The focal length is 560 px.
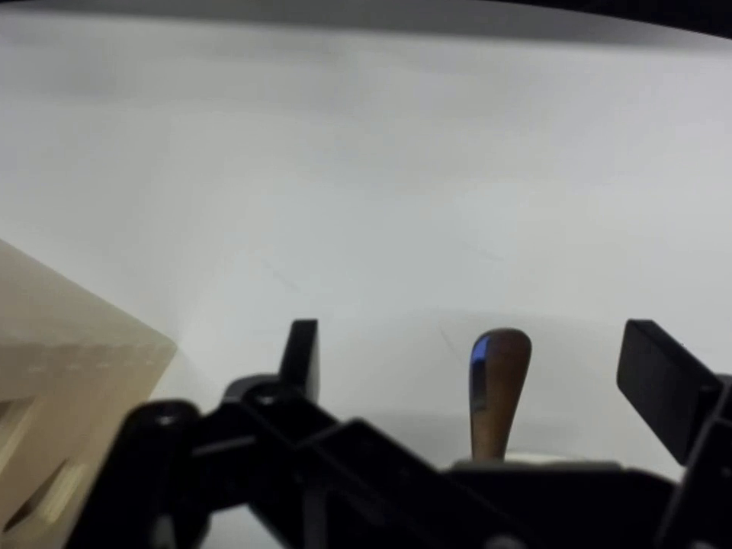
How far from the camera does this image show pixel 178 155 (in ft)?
0.878

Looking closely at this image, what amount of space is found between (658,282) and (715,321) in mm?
30

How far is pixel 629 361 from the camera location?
155mm

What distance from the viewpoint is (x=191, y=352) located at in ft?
0.833

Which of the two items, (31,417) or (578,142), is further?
(578,142)

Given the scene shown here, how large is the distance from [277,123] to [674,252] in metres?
0.196

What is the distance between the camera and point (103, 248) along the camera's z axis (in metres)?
0.261

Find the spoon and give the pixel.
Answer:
(499,381)

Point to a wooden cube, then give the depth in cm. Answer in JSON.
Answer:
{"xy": [22, 304], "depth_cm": 17.4}

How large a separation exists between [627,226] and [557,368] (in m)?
0.075

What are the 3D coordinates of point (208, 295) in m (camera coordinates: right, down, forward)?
(-0.073, 0.010, 0.258)

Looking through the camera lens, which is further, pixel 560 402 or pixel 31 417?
pixel 560 402

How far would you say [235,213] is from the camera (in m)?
0.264

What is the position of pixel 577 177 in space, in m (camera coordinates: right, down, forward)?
(0.100, -0.046, 0.266)

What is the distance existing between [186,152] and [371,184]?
0.090m

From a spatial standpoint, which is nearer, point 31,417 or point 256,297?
point 31,417

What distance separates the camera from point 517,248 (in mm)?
261

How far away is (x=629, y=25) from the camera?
0.276 metres

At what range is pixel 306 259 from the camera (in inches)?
10.24
